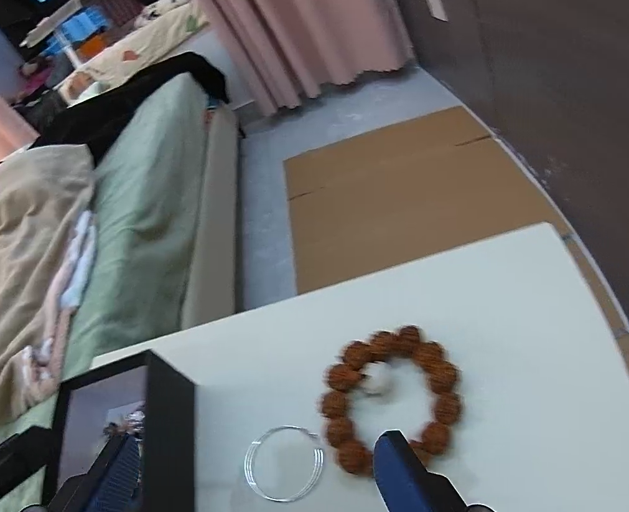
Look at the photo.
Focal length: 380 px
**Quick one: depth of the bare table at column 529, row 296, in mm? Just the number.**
227

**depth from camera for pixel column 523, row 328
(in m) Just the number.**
0.215

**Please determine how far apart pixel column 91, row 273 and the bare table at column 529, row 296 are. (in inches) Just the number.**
20.4

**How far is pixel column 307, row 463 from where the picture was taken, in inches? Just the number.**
8.2

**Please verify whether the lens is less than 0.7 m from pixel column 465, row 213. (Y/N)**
N

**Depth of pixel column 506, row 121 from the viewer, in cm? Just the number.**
93.8

